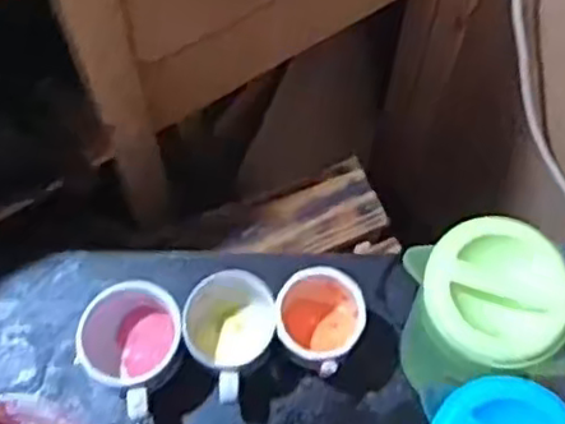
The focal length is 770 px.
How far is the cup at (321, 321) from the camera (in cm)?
70.5
